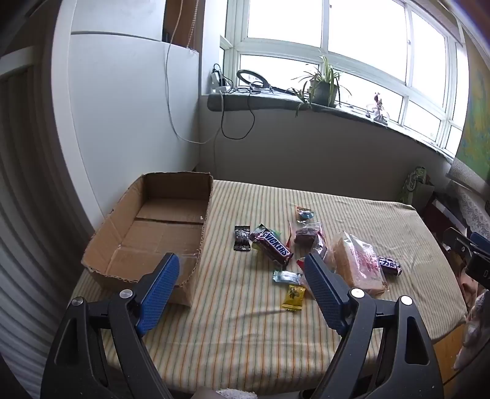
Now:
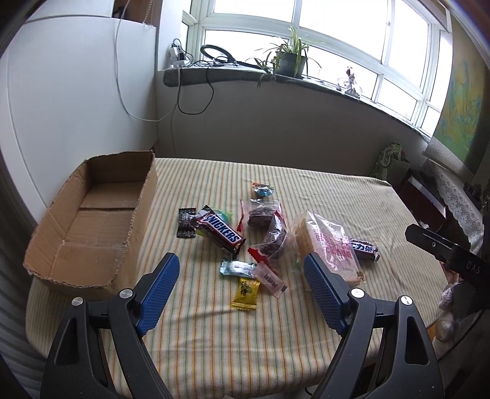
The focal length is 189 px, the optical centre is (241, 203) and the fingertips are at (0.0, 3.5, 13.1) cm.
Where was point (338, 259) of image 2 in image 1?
[368, 271]
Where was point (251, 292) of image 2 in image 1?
[298, 296]
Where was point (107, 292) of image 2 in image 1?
[181, 291]
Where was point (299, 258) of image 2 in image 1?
[336, 270]
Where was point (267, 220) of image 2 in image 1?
[311, 238]
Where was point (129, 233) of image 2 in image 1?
[201, 244]
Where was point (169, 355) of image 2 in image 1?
[226, 348]
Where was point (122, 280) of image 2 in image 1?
[193, 282]
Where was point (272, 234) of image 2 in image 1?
[316, 249]
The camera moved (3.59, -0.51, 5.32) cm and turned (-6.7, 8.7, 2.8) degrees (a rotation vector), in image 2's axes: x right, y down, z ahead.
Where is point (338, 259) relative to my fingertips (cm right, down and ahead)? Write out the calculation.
Match in image 1: (368, 271)
Lens distortion: too large to triangulate
Depth by eye: about 20.1 cm
Right of the camera: about 11.9 cm
Down from the camera: about 6.8 cm
From the fingertips = (right, down, depth) - fingertips = (11.9, 6.8, 20.1) - (0.0, 3.5, 13.1) = (11.9, 3.3, 7.0) cm
Between the fingers? no
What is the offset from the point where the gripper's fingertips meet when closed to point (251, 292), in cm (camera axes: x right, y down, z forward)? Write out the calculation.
Match in image 1: (298, 296)
Lens distortion: too large to triangulate
Depth by eye: about 19.9 cm
Right of the camera: about 1.1 cm
Down from the camera: about 10.1 cm
From the fingertips = (right, down, depth) - fingertips = (1.1, 10.1, 19.9) - (0.0, 3.5, 13.1) = (1.1, 6.6, 6.8) cm
Between the fingers? no
